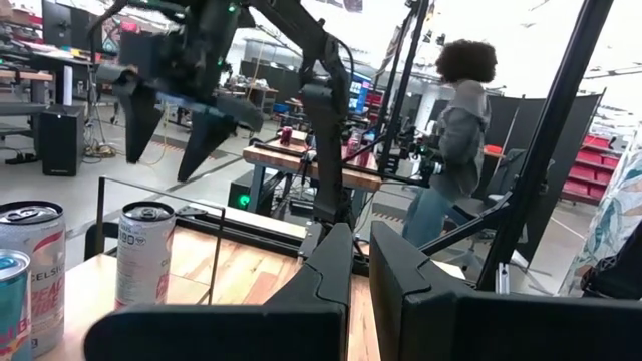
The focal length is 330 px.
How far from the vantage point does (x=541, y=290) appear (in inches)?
112.44

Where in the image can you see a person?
(453,135)

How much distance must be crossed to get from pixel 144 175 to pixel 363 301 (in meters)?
3.459

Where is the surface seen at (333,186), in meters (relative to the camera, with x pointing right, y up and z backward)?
(0.022, -0.006, -0.671)

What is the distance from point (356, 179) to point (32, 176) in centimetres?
302.6

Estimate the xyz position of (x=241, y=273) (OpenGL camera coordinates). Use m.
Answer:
(-0.165, -0.181, -0.653)

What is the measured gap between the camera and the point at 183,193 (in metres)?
3.224

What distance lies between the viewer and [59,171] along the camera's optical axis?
3.061 m

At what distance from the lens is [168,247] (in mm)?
379

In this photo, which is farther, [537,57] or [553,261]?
[537,57]

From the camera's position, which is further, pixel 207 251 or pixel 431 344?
pixel 207 251

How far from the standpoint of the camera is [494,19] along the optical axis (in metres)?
4.417

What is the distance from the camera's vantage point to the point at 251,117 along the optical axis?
0.339 m

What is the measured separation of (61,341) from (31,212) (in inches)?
6.22

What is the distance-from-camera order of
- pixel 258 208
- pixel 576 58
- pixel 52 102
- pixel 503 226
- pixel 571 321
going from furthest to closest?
pixel 52 102 → pixel 258 208 → pixel 503 226 → pixel 576 58 → pixel 571 321

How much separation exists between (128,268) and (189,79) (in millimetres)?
211

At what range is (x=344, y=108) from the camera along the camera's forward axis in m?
0.577

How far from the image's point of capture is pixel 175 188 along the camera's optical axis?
3.301m
